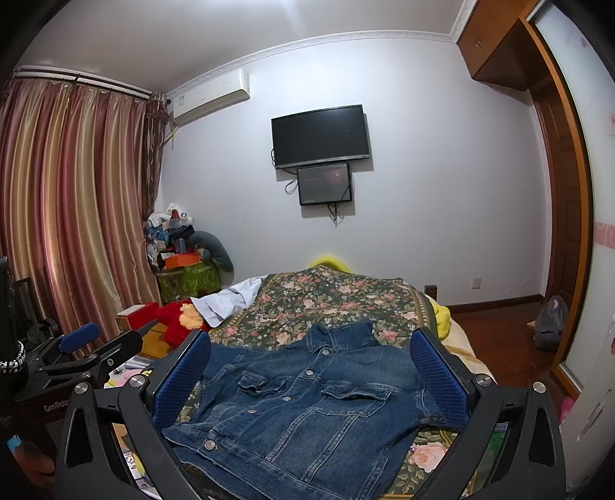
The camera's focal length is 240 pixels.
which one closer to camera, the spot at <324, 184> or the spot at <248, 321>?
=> the spot at <248, 321>
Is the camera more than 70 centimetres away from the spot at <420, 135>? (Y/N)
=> Y
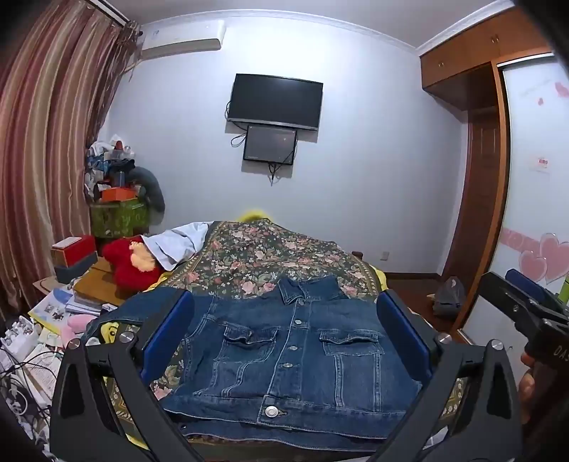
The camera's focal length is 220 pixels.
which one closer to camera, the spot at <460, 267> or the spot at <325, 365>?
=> the spot at <325, 365>
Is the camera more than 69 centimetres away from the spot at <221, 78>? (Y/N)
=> Y
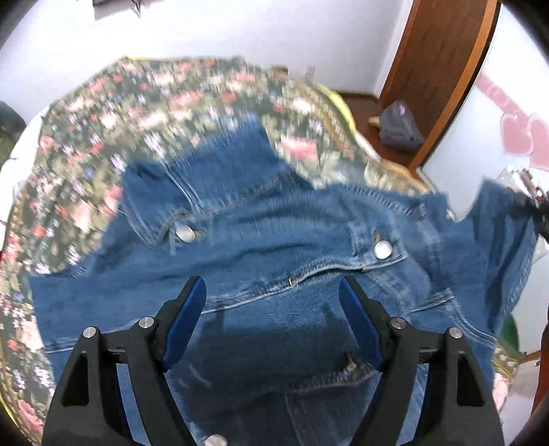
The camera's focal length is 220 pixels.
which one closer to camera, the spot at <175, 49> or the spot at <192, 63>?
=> the spot at <192, 63>
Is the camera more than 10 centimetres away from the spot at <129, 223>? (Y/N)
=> Y
